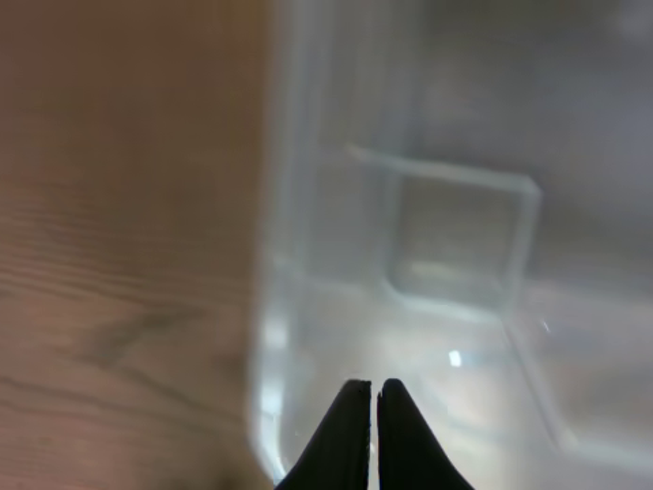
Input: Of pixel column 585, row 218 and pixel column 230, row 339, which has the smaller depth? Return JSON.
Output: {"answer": "pixel column 585, row 218"}
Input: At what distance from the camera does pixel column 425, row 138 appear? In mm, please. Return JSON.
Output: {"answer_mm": 219}
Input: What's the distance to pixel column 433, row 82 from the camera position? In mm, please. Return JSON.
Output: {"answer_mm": 212}
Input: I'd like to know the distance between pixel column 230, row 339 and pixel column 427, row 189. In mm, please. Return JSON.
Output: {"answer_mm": 148}
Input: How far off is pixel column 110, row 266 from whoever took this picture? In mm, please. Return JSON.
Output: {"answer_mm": 283}
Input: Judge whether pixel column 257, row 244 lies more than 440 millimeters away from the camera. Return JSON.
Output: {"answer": false}
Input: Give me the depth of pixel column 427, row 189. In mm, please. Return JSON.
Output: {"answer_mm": 224}
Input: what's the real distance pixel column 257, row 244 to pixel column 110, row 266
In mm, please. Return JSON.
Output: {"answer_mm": 99}
